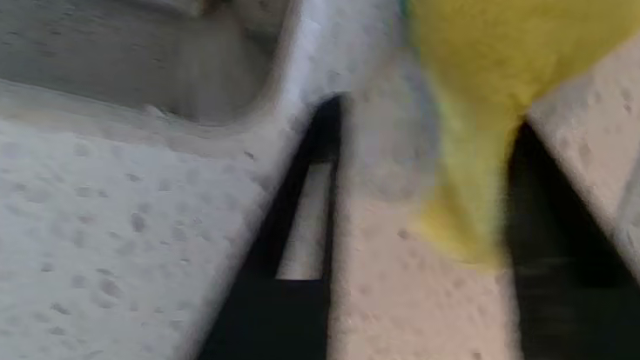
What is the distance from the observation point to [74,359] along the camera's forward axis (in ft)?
0.45

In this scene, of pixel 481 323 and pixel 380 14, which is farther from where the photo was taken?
pixel 481 323

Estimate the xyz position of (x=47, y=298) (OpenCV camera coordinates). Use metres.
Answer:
(-0.060, 0.026, 0.132)

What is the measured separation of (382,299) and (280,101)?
2.39 inches

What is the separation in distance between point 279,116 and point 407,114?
32 millimetres

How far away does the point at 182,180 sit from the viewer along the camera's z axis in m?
0.13

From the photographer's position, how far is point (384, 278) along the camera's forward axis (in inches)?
5.96

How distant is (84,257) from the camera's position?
0.13 metres

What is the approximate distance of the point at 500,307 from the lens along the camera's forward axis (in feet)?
0.54

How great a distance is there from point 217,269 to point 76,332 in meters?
0.03

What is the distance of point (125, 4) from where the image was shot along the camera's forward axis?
30.2cm

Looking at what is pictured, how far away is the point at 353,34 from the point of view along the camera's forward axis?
13.0 cm

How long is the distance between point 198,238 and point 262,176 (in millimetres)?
21

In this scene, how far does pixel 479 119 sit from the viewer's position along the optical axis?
122mm

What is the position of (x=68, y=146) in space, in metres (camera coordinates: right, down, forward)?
(-0.054, -0.008, 0.126)

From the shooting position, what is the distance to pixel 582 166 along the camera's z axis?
149 millimetres

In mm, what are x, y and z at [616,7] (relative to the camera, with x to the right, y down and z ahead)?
(68, -40, 121)

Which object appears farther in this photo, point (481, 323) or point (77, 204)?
point (481, 323)

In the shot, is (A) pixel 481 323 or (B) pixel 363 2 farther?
(A) pixel 481 323

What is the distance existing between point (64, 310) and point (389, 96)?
90 millimetres

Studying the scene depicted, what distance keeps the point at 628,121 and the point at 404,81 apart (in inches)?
2.54
